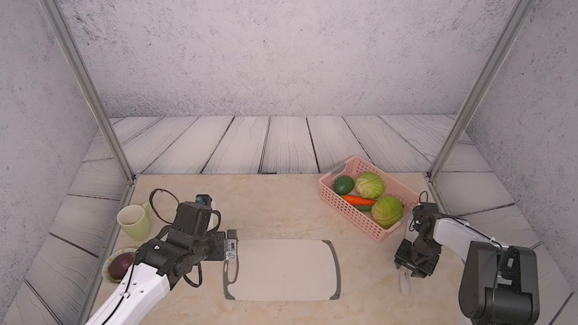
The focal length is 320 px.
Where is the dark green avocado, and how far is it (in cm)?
(343, 185), 115.0 cm
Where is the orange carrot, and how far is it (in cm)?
(356, 200), 111.6 cm
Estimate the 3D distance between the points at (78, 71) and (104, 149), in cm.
27.8
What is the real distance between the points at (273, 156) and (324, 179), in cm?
21.9
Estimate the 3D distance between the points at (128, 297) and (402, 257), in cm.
70.2
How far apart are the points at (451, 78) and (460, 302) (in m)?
0.730
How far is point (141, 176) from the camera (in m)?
1.262
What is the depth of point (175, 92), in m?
1.012
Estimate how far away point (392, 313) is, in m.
0.888
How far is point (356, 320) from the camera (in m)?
0.878
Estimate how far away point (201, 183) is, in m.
1.223
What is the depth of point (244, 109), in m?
1.061
